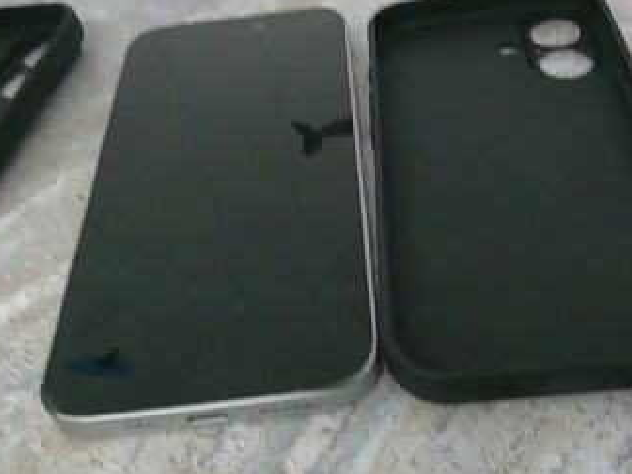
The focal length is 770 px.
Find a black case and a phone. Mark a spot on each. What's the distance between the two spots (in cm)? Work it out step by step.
Black case: pixel (547, 266), depth ≈ 17.6 cm
Phone: pixel (217, 299), depth ≈ 16.7 cm
Gap across the image ≈ 7.4 cm
Depth gap = 17.6 - 16.7 = 0.9 cm
Total distance = √(gap across the image² + depth gap²) = √(7.4² + 0.9²) = 7.5 cm
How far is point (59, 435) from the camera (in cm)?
15.7
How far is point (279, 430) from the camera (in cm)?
15.4
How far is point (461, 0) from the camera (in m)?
0.249
